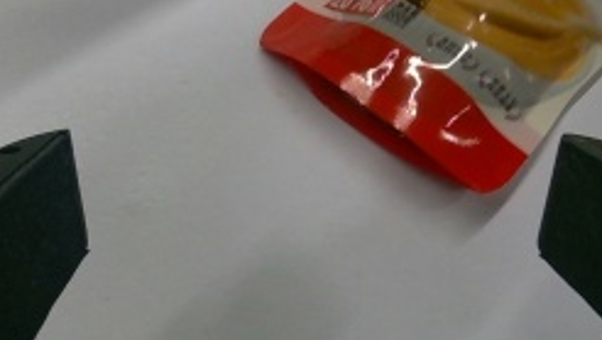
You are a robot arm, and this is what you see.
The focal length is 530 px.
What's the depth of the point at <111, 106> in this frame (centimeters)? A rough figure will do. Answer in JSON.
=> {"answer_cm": 17}
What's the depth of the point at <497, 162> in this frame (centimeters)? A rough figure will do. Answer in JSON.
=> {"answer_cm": 15}
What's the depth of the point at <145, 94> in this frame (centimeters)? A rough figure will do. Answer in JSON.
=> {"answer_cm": 17}
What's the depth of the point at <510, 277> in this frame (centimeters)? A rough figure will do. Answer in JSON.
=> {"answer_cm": 14}
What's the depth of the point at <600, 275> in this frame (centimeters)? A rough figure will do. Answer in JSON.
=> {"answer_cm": 8}
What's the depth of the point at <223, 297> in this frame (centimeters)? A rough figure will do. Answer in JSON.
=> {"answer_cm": 14}
